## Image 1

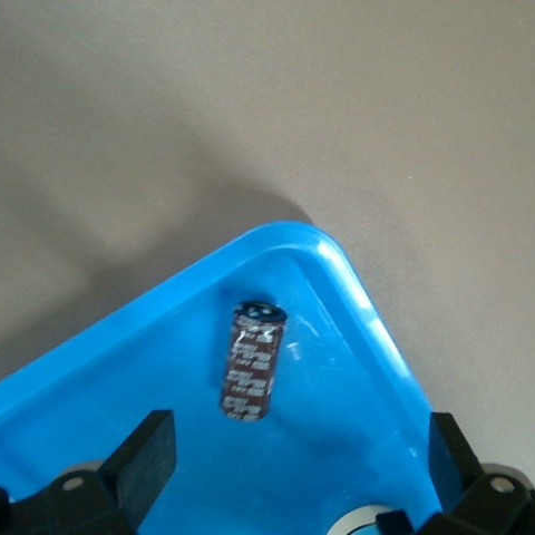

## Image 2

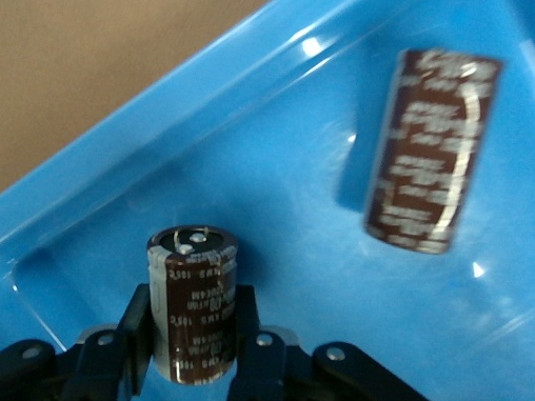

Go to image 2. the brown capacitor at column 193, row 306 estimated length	0.052 m
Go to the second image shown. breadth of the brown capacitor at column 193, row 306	0.028 m
